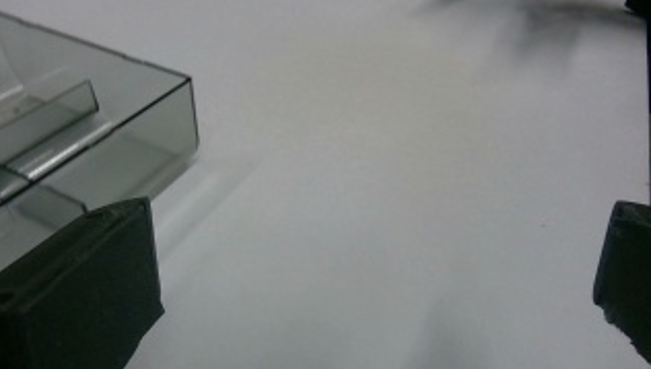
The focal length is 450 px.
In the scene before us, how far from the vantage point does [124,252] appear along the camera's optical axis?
76 mm

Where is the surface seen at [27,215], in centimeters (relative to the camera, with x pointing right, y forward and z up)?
(-8.8, 13.3, -0.9)

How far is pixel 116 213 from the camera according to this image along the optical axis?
78 mm

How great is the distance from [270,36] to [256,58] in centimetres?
3.4

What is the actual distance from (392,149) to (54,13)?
0.836 ft

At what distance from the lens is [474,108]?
26.9 cm

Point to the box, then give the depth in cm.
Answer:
[23,147], 19.0 cm

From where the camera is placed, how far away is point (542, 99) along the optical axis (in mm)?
285

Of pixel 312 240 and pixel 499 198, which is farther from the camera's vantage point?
pixel 499 198

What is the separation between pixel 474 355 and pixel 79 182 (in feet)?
0.473

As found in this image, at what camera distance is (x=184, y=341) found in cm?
14.6

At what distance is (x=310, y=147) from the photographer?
227 millimetres

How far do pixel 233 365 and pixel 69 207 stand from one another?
7.4 centimetres

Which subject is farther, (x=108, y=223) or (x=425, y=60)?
(x=425, y=60)

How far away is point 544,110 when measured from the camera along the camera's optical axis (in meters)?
0.275

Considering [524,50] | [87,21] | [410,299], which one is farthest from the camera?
[524,50]

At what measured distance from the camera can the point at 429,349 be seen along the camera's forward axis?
0.495 ft

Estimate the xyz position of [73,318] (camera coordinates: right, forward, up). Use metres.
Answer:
(-0.036, 0.064, -0.019)
